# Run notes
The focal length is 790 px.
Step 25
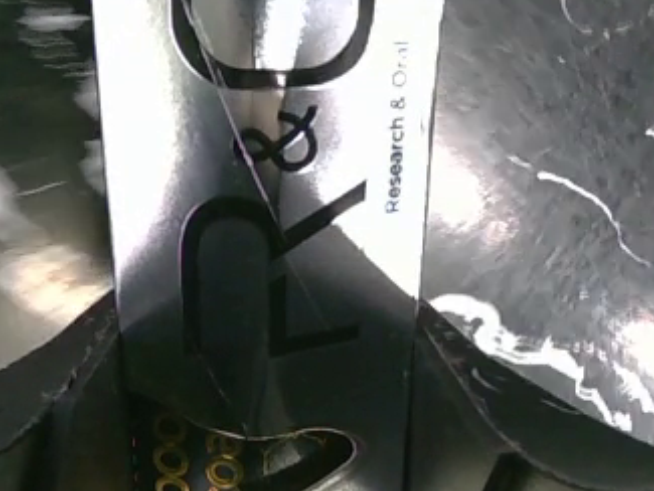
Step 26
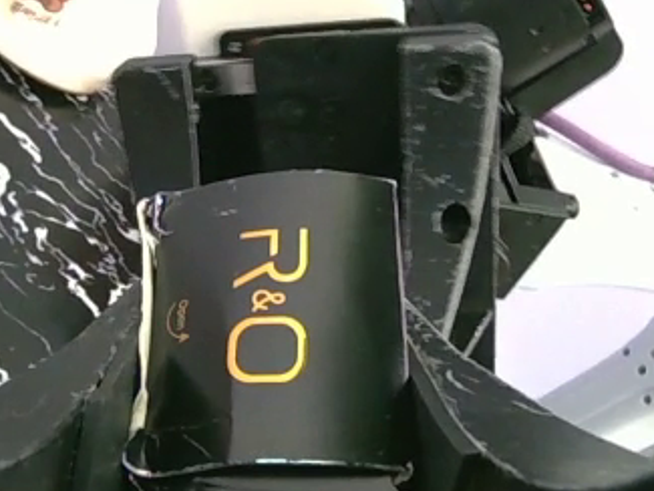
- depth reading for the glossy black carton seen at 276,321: 11 centimeters
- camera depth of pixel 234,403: 10 centimeters
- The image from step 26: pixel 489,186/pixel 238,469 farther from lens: pixel 489,186
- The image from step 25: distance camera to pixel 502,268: 21 centimeters
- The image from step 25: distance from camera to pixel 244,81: 10 centimeters
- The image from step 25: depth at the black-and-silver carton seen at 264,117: 10 centimeters
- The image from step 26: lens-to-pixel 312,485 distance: 10 centimeters
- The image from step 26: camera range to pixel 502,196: 32 centimeters
